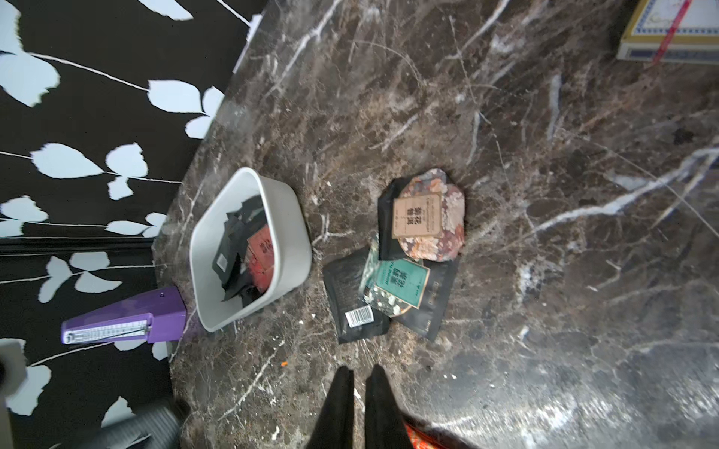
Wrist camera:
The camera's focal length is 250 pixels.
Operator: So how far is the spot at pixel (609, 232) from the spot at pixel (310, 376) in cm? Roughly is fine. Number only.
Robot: 34
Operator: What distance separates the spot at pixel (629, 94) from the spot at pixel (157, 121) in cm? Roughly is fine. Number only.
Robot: 70
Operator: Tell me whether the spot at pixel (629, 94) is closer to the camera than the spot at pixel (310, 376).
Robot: yep
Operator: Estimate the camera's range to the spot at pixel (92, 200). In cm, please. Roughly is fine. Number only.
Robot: 62
